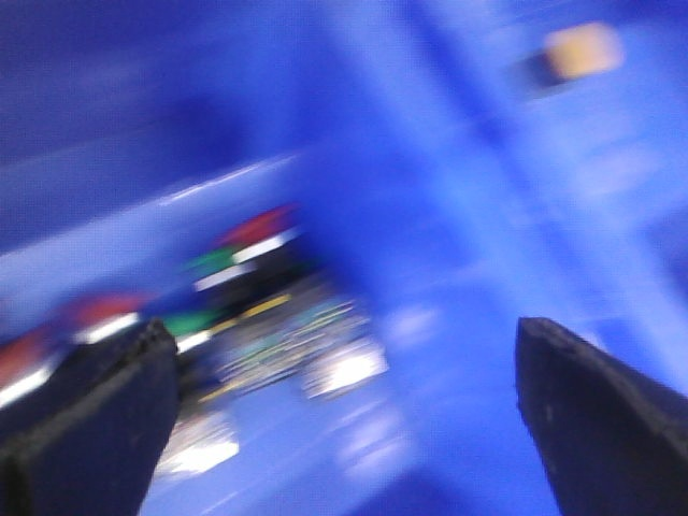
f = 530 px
Input: distance camera the spot at pixel (27, 417)
Answer in a sentence.
Output: The spot at pixel (27, 417) is at a depth of 7.2 cm.
Input: Tell me how far into the scene the spot at pixel (592, 81) sits, measured from the camera. Answer in a sentence.
Output: From where the picture was taken, the spot at pixel (592, 81) is about 47.0 cm away.
Input: Can you tell how far the spot at pixel (595, 473) is from the camera? Answer in a sentence.
Output: Along the camera's viewing axis, the spot at pixel (595, 473) is 8.0 cm out.
Input: How far away from the viewer does the spot at pixel (12, 459) sit? Answer in a sentence.
Output: From where the picture was taken, the spot at pixel (12, 459) is about 6.3 cm away.
Input: Which one is farther, camera-wise: the spot at pixel (446, 474) or the spot at pixel (581, 457)? Answer in a sentence.
Output: Of the spot at pixel (446, 474) and the spot at pixel (581, 457), the one farther from the camera is the spot at pixel (446, 474).
Input: Range to the spot at pixel (452, 395)? Answer in a sentence.
Output: From the viewpoint of this photo, the spot at pixel (452, 395) is 27.8 cm away.
